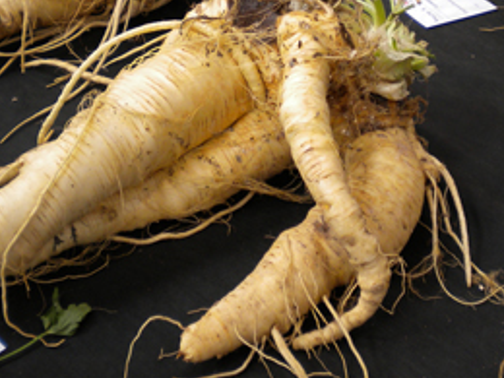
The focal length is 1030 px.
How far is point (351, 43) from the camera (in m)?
0.684
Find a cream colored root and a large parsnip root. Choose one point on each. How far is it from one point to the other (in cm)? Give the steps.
Cream colored root: at (324, 156), depth ≈ 61.5 cm
Large parsnip root: at (316, 252), depth ≈ 62.5 cm
Difference across the image ≈ 6.0 cm
Depth difference = 62.5 - 61.5 = 1.0 cm
Total distance = √(difference across the image² + depth difference²) = √(6.0² + 1.0²) = 6.1 cm
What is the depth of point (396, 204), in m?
0.649
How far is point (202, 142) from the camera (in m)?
0.697
